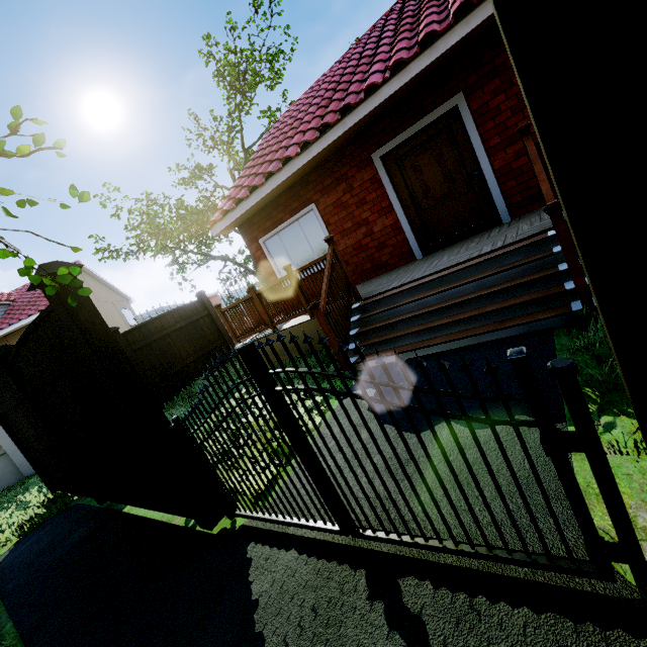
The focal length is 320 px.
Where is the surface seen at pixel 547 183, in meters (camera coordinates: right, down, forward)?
(2.15, -1.35, 3.11)

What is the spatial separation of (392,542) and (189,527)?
234 cm

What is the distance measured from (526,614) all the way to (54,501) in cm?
841

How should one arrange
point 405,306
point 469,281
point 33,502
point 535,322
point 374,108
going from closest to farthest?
point 535,322 < point 469,281 < point 405,306 < point 374,108 < point 33,502

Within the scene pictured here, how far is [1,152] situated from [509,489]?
3127 millimetres

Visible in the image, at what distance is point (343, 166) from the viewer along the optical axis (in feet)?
21.8

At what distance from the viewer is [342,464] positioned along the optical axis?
9.59 feet

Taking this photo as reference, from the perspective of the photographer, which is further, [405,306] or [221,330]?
[221,330]

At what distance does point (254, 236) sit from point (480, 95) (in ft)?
18.6

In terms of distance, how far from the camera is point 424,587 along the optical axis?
5.52 feet

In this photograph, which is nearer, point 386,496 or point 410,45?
point 386,496

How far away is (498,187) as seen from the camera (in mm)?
5492

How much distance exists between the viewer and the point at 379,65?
5605 millimetres

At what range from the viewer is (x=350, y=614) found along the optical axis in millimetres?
1738

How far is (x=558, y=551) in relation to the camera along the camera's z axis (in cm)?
154

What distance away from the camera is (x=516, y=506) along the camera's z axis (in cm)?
182

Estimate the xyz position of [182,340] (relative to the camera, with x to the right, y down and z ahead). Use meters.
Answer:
(-4.11, 0.49, 9.44)

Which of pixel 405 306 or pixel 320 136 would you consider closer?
pixel 405 306

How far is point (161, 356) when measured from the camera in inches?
349

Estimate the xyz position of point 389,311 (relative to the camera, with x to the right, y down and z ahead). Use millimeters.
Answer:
(977, -172, 4773)

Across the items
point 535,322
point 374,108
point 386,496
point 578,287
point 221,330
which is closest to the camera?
point 386,496

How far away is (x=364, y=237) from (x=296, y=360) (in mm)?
3038

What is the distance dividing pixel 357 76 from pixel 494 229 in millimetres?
3982
